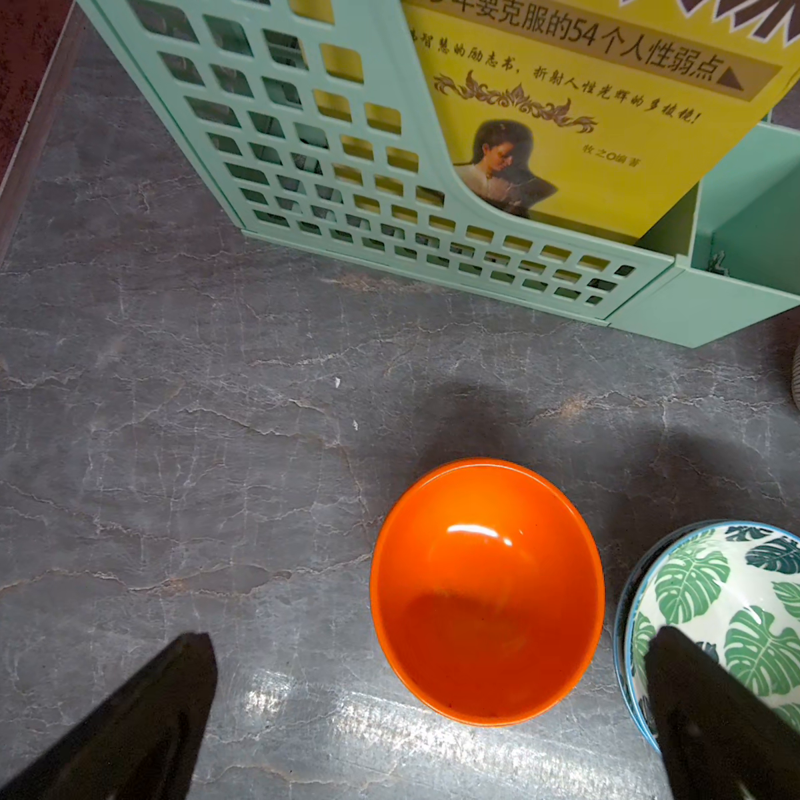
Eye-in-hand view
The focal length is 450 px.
Could you tell me whether the orange bowl at (485, 589) would fit into a gap 20 cm wide? (yes/no) yes
What distance is the orange bowl at (485, 589) from the camera at? A rough figure will do. 25 cm
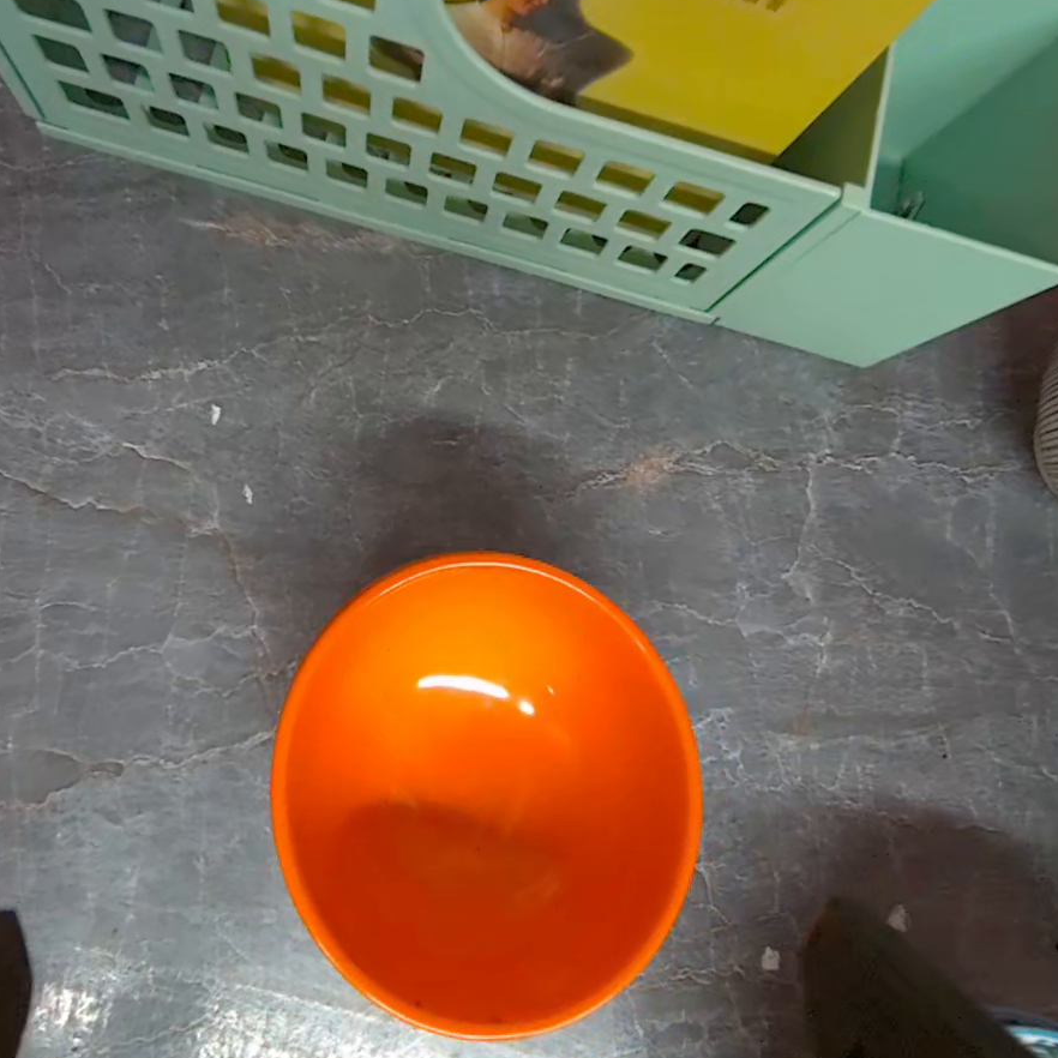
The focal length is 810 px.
Could you tell me whether the orange bowls at (482, 805) would fit into a gap 20 cm wide? (yes/no) yes
What distance is the orange bowls at (482, 805) from the camera at? A rough figure will do. 25 cm
